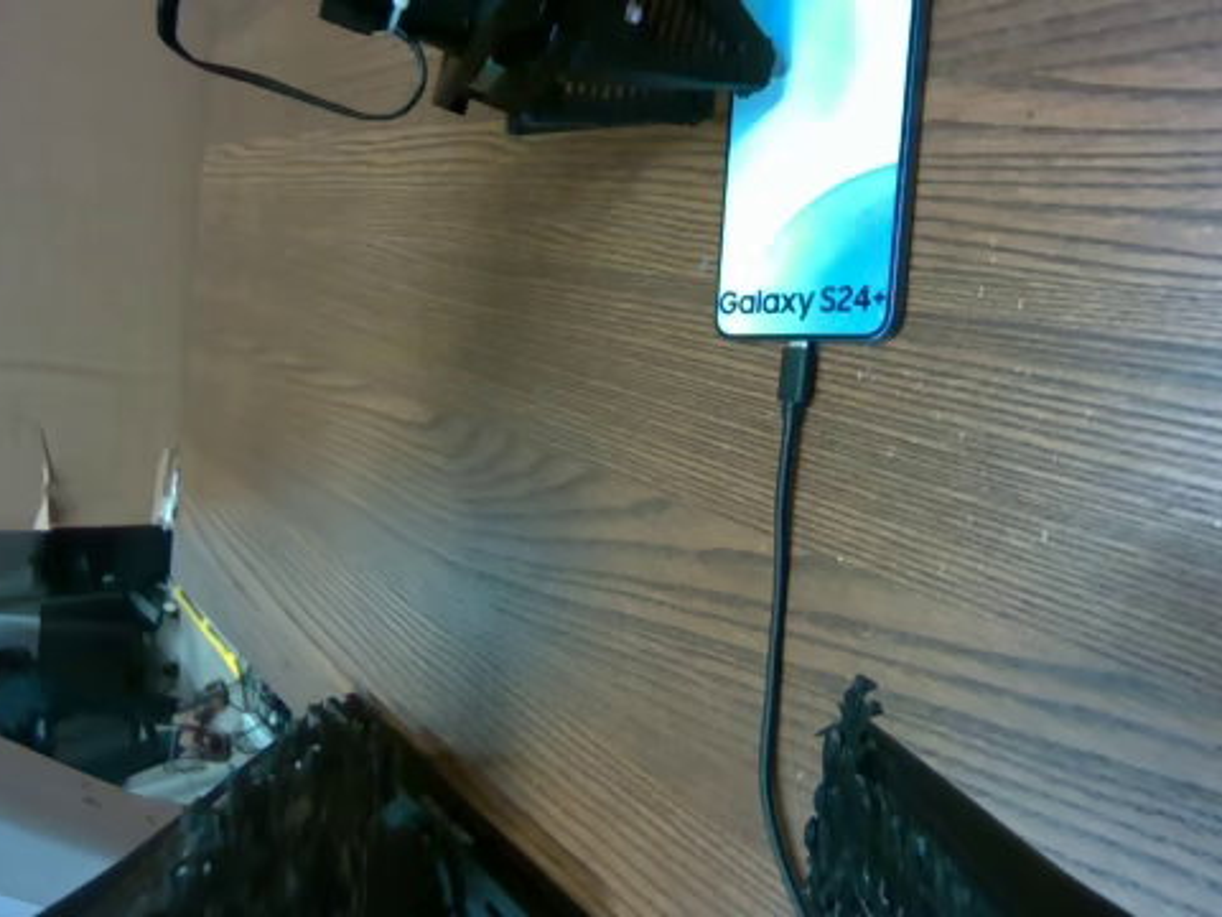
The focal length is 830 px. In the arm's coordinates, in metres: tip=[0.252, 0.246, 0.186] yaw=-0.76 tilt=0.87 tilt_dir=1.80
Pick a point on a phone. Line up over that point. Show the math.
Phone: pixel (823, 128)
Where the gripper would land: (1093, 584)
Offset right in the image ≈ -0.082 m
Offset up in the image ≈ 0.151 m
Image right, in the arm's axes = (cos(yaw), sin(yaw)) = (cos(-0.76), sin(-0.76)) = (0.725, -0.689)
Image up, in the arm's axes = (-sin(yaw), cos(yaw)) = (0.689, 0.725)
Move = offset right · image right + offset up · image up = -0.082 · (0.725, -0.689) + 0.151 · (0.689, 0.725) = (0.045, 0.166) m
Goal = tip + move = (0.252, 0.246) + (0.045, 0.166) = (0.297, 0.412) m
Distance to move = √(0.045² + 0.166²) = 0.172 m
Lined up already (within 0.02 m)? 0.172 ≥ 0.02, so no
